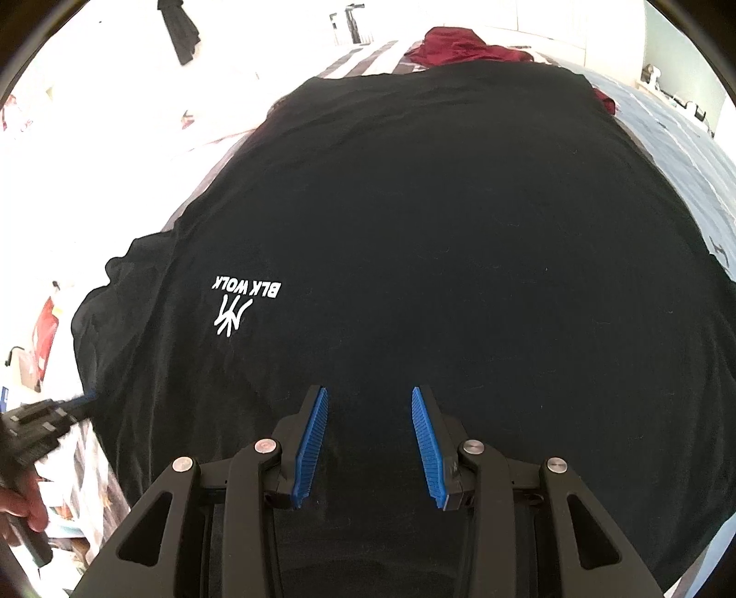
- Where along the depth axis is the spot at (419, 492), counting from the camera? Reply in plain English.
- Along the camera's viewing axis, the spot at (419, 492) is 0.121m out.
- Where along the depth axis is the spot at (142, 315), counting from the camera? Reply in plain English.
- Measured from the camera, the spot at (142, 315) is 0.228m away.
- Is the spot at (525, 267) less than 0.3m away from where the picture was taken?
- yes
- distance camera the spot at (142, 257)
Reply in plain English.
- The spot at (142, 257) appears at a camera distance of 0.273m.
